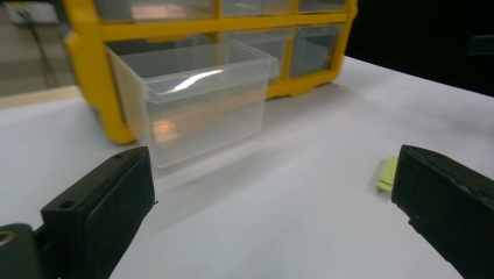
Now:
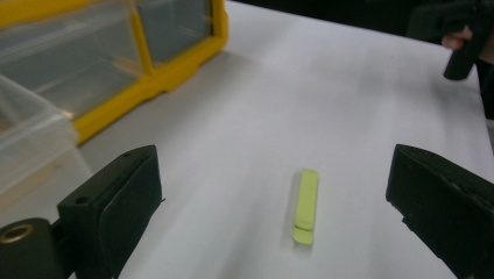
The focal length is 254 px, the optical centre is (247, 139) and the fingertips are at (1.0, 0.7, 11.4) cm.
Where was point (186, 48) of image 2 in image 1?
[309, 73]
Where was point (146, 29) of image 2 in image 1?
[292, 51]
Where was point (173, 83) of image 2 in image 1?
[296, 91]
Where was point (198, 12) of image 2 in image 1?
[322, 52]
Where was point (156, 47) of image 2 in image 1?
[294, 66]
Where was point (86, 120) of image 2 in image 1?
[236, 97]
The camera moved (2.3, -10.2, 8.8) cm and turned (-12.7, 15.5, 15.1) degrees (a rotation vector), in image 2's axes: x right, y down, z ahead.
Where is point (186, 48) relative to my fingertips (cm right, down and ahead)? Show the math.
Match in image 1: (309, 73)
Lens distortion: small
Without the rotation = (309, 73) rotated by (12.7, -15.5, -15.1) degrees = (214, 4)
Parallax in y = 4 - 48 = -44 px
Pixels from centre = 4 - 139 = -135 px
Depth = (focal length * move down - pixels from centre * move ahead) / parallax = (254 * (-10.2) - (-135) * 8.8) / (-44) = (-2590.8 - (-1188)) / (-44) = -1402.8 / (-44) = 31.9 cm
Right of the camera ~ -7.6 cm
Down from the camera ~ -11.6 cm
Offset = (right, down, depth) - fingertips = (-7.6, -11.6, 31.9) - (1.0, 0.7, 11.4) = (-8.6, -12.3, 20.5) cm
Between the fingers? no
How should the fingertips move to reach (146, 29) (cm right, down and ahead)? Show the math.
Match in image 1: (292, 51)
Lens distortion: small
Without the rotation = (292, 51) rotated by (12.7, -15.5, -15.1) degrees = (189, -19)
Parallax in y = -19 - 29 = -48 px
Pixels from centre = -19 - 139 = -158 px
Depth = (focal length * move down - pixels from centre * move ahead) / parallax = (254 * (-10.2) - (-158) * 8.8) / (-48) = (-2590.8 - (-1390.4)) / (-48) = -1200.4 / (-48) = 25.0 cm
Right of the camera ~ -10.0 cm
Down from the camera ~ -11.0 cm
Offset = (right, down, depth) - fingertips = (-10.0, -11.0, 25.0) - (1.0, 0.7, 11.4) = (-11.0, -11.7, 13.6) cm
Between the fingers? no
